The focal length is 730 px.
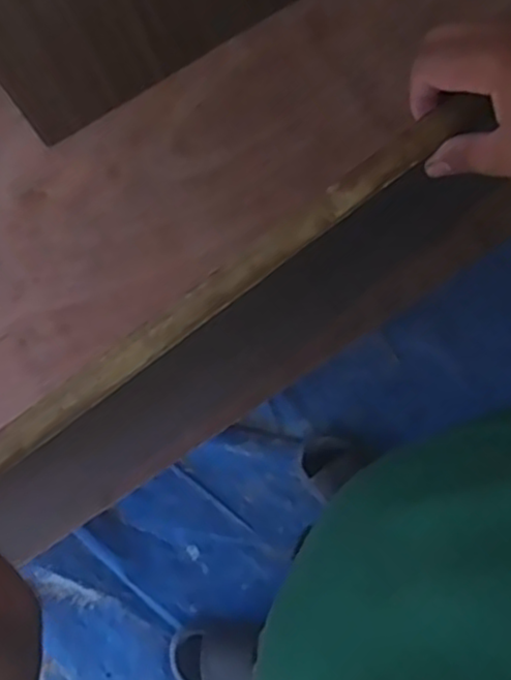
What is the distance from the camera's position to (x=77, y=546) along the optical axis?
1374mm

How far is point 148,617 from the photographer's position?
4.356ft

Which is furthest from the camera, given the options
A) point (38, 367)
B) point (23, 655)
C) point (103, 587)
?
point (103, 587)

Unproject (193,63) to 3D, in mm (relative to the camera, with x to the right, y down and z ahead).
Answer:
(-67, -300, 779)

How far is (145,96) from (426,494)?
1.951 ft

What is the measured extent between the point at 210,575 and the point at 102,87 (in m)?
0.90

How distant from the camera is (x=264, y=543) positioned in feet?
4.39

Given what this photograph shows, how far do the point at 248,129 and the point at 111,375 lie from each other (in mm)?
449

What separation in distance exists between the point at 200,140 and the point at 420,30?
0.927ft

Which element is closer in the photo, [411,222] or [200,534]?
[411,222]

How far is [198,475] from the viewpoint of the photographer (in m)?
1.36

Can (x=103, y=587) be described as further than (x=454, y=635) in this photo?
Yes

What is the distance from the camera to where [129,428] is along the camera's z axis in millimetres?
738

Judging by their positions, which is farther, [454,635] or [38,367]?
[38,367]

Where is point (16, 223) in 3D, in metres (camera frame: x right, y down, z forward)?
(-0.249, -0.122, 0.769)

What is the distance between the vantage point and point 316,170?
0.78 meters

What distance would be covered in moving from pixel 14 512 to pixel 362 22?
24.78 inches

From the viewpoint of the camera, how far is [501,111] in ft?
1.21

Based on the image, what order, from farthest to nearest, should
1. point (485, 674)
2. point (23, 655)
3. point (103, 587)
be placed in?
point (103, 587)
point (23, 655)
point (485, 674)

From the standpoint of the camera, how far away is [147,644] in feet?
4.34

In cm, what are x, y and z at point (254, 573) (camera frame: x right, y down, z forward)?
(0.0, 41.0, 133.1)

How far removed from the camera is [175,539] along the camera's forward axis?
134.1 centimetres

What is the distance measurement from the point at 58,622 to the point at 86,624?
48 millimetres
